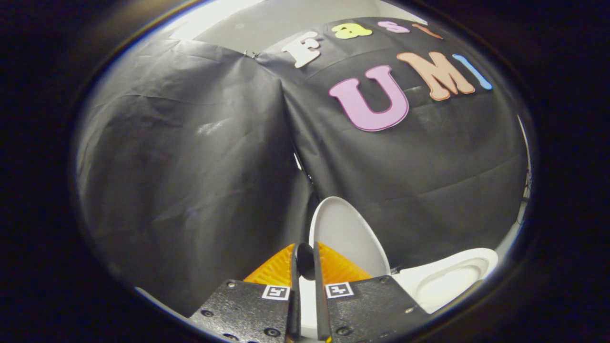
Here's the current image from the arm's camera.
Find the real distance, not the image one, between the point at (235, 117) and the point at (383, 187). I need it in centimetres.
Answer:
49.6
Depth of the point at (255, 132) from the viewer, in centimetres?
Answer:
37.6
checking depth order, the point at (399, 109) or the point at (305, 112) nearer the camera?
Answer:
point at (399, 109)
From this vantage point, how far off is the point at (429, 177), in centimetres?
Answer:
36.6
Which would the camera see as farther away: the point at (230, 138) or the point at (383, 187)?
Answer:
point at (383, 187)
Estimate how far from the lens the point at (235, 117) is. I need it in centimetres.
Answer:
35.2
